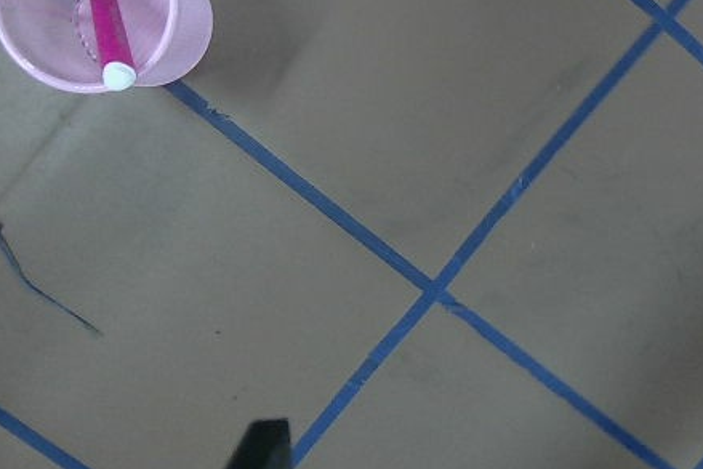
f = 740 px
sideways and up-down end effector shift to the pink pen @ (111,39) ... 19 centimeters left / 10 centimeters up
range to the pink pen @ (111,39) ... 38 centimeters
